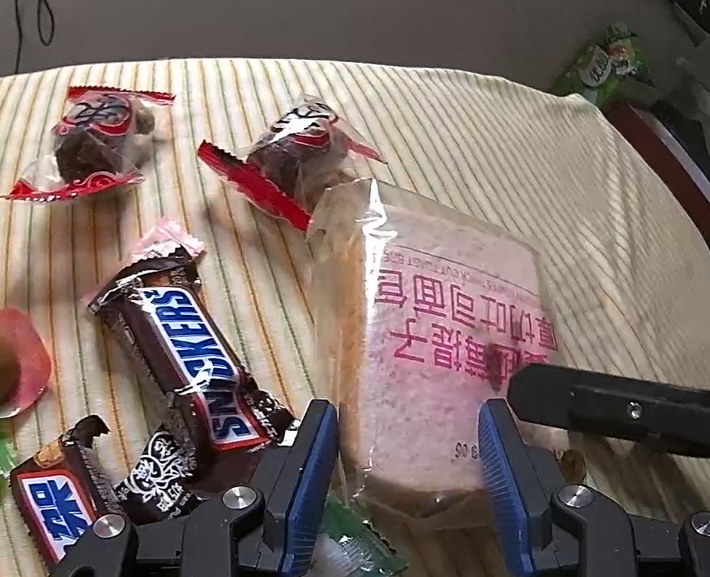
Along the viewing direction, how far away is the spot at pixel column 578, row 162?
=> Around 13in
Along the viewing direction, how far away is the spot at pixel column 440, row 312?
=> Around 5in
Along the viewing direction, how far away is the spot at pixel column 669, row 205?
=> Around 14in
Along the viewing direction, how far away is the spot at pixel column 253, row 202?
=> Around 7in
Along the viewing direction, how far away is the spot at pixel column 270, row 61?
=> Around 10in
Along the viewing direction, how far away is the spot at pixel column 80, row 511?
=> Around 3in
